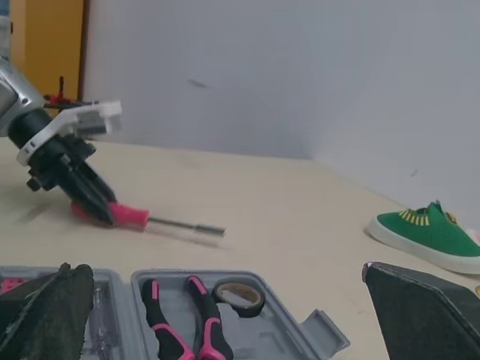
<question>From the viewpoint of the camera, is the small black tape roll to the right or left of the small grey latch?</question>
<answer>left</answer>
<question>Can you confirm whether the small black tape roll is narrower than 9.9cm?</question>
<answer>yes</answer>
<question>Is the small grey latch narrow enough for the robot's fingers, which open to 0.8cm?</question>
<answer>no</answer>
